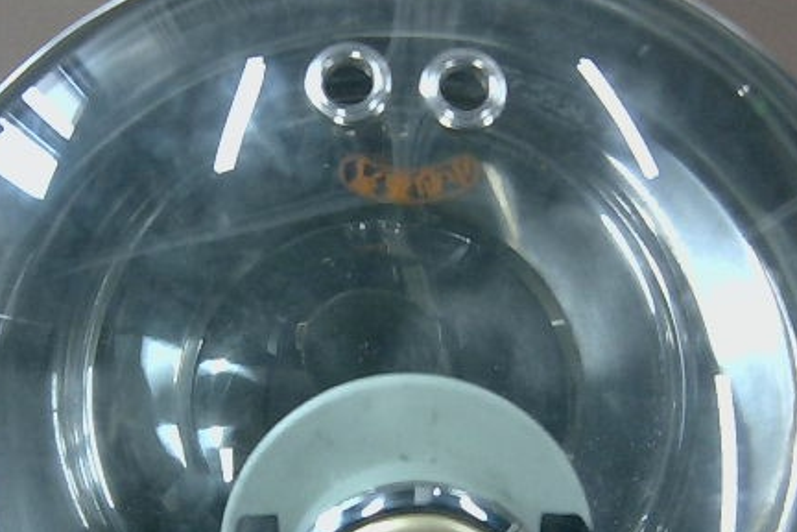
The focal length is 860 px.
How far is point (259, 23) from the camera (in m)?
0.181
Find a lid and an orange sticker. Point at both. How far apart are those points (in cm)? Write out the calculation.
Lid: pixel (471, 156), depth ~ 20.1 cm
Orange sticker: pixel (404, 187), depth ~ 20.5 cm
Difference across the image ~ 1.6 cm
Depth difference = 20.5 - 20.1 = 0.4 cm
Straight-line distance = sqrt(difference across the image**2 + depth difference**2) = sqrt(1.6**2 + 0.4**2) = 1.6 cm
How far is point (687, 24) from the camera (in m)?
0.171
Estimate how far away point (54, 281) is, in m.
0.197
